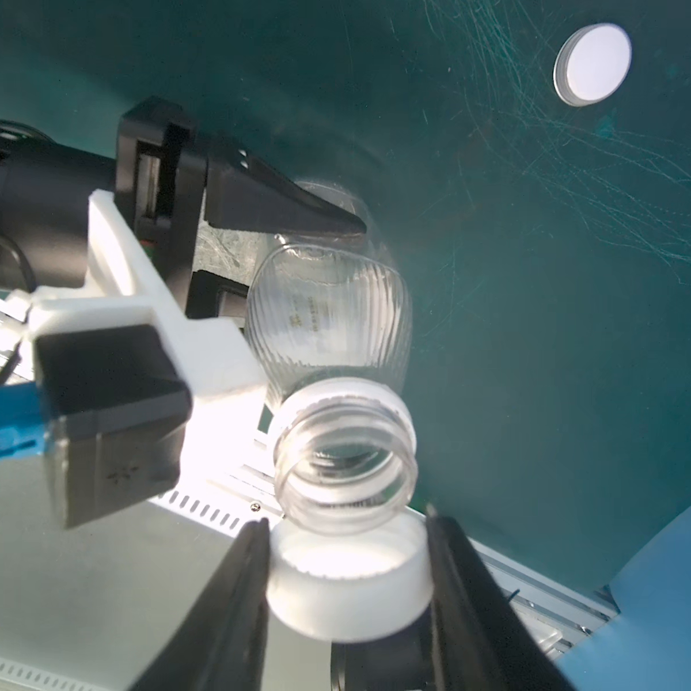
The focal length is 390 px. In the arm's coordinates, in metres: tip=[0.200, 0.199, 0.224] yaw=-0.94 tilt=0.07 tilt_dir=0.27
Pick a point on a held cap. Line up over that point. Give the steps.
Held cap: pixel (347, 588)
Going straight down, the gripper lands at: (338, 276)
Gap right in the picture ≈ -0.003 m
Gap up in the picture ≈ 0.010 m (as if seen from straight overhead; perspective puts the point's pixel below the landing spot)
Picture right, in the arm's axes = (cos(yaw), sin(yaw)) = (cos(-0.94), sin(-0.94)) = (0.590, -0.808)
Picture up, in the arm's axes = (-sin(yaw), cos(yaw)) = (0.808, 0.590)
Move = gap right × picture right + gap up × picture up = -0.003 × (0.590, -0.808) + 0.010 × (0.808, 0.590) = (0.006, 0.008) m
Goal = tip + move = (0.200, 0.199) + (0.006, 0.008) = (0.206, 0.207) m
Distance to move = √(0.006² + 0.008²) = 0.010 m
Already lined up (within 0.02 m)? 0.010 < 0.02, so yes
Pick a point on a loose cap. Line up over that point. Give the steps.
Loose cap: pixel (593, 62)
Going straight down, the gripper lands at: (338, 276)
Gap right in the picture ≈ 0.156 m
Gap up in the picture ≈ 0.130 m
Picture right, in the arm's axes = (cos(yaw), sin(yaw)) = (cos(-0.94), sin(-0.94)) = (0.590, -0.808)
Picture up, in the arm's axes = (-sin(yaw), cos(yaw)) = (0.808, 0.590)
Move = gap right × picture right + gap up × picture up = 0.156 × (0.590, -0.808) + 0.130 × (0.808, 0.590) = (0.197, -0.049) m
Goal = tip + move = (0.200, 0.199) + (0.197, -0.049) = (0.397, 0.150) m
Distance to move = √(0.197² + (-0.049)²) = 0.203 m
Already lined up (within 0.02 m)? 0.203 ≥ 0.02, so no
